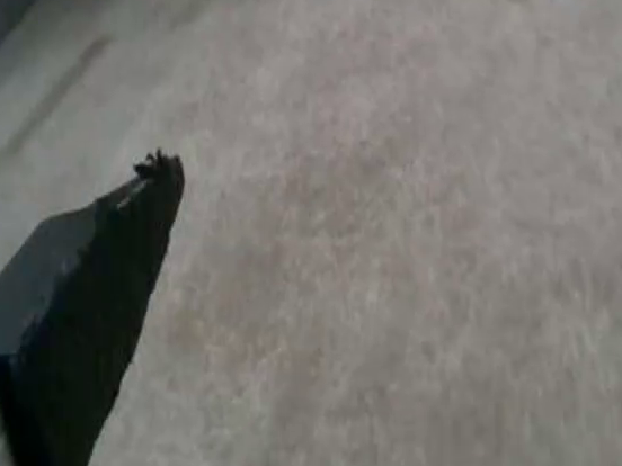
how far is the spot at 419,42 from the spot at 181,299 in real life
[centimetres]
The distance is about 25.8 centimetres.
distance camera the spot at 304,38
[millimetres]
About 552 millimetres from the camera.
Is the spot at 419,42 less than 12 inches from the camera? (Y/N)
N
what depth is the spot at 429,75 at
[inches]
Looks like 17.3 inches.
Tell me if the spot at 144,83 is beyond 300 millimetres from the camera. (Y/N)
Y
